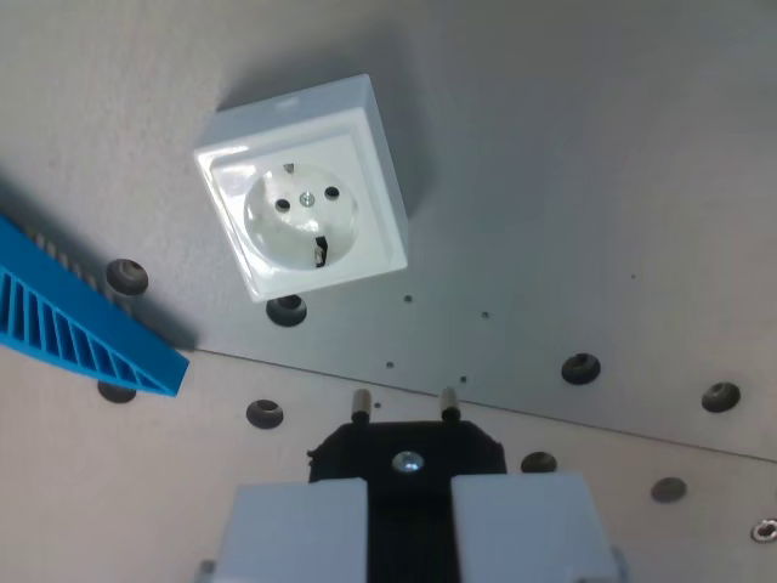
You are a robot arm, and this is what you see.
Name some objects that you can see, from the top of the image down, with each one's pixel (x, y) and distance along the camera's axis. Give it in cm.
- white power socket: [304, 187], 26.6 cm
- metal screw: [131, 270], 32.5 cm
- blue plastic part: [49, 315], 30.6 cm

